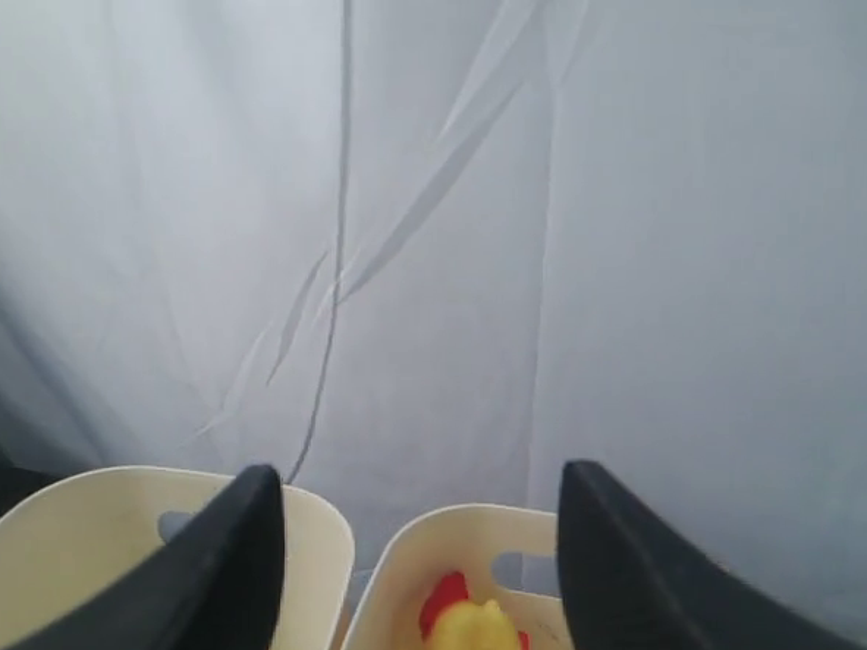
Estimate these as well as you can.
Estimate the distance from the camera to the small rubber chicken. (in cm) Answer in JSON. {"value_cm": 36.7}
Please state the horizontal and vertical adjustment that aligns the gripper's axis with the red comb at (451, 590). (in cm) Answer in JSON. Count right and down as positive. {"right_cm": 1.9, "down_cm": 20.6}
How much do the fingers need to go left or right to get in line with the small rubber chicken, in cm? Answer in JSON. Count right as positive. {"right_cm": 3.1}
